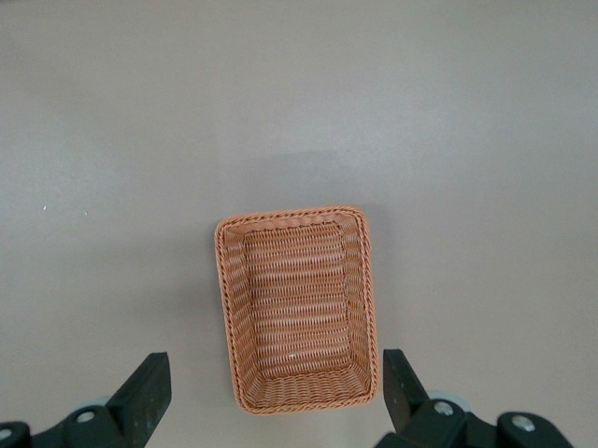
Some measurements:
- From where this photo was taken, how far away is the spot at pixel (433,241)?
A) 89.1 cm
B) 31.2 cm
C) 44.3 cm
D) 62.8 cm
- D
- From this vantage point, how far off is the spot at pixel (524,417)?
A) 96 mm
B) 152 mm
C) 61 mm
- A
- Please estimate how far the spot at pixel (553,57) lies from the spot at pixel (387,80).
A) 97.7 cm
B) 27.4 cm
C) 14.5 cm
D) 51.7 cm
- B
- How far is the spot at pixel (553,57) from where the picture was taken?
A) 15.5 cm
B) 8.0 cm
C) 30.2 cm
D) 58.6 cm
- D
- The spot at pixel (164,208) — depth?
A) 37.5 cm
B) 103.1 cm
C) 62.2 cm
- C
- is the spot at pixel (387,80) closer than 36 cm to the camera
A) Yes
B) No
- B
